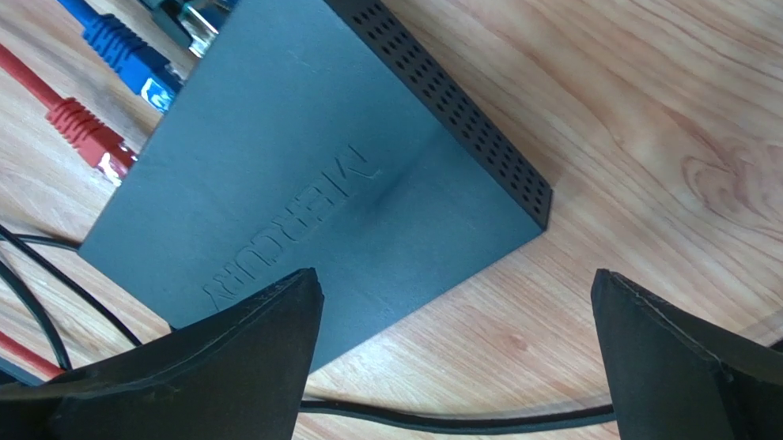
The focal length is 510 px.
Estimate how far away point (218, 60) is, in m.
0.14
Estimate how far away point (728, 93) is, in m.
0.14
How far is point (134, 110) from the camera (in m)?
0.19
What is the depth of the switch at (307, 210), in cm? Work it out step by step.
True size ~ 9.9 cm
Edges: (187, 81), (406, 315)
Size in the image = sqrt((406 - 187)**2 + (315 - 81)**2) = 320 px
Depth = focal length * true size / size in the image = 510 * 9.9 / 320 = 15.8 cm
